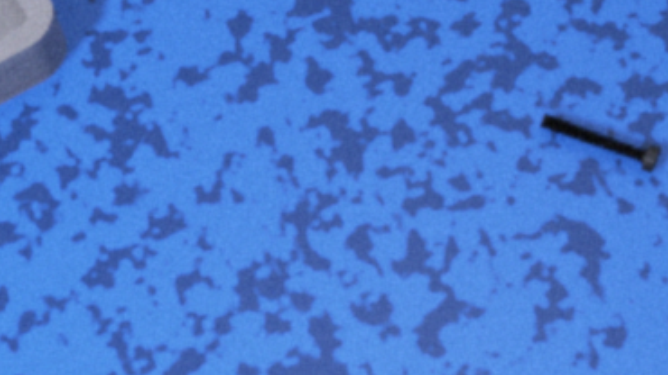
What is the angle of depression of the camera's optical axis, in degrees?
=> approximately 62°
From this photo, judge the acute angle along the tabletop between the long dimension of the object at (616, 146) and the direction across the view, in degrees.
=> approximately 24°
